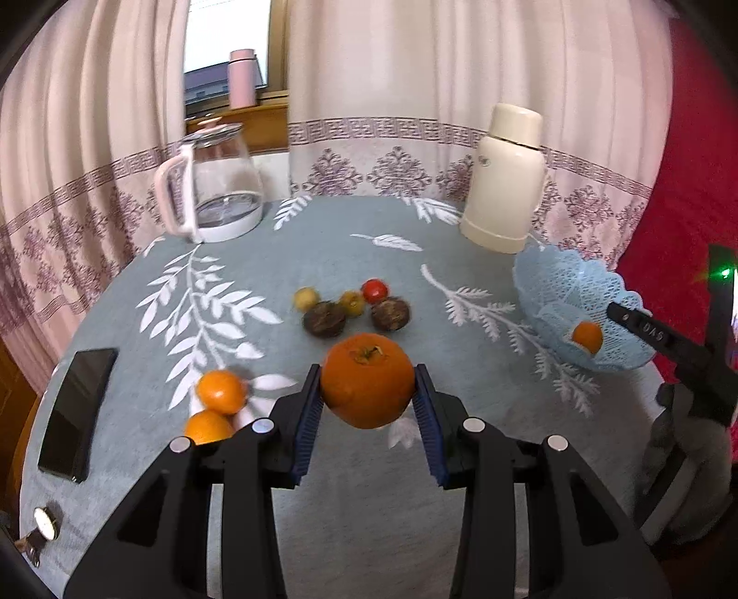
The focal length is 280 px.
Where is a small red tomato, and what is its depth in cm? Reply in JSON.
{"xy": [375, 290], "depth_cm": 30.4}
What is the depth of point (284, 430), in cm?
7.7
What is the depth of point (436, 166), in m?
0.577
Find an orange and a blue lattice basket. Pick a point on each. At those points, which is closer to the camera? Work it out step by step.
Orange: at (367, 375), depth ≈ 10.0 cm
Blue lattice basket: at (565, 290), depth ≈ 33.2 cm
Compare the depths: 10.0 < 33.2
Closer to the camera: orange
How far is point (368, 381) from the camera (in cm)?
9.9
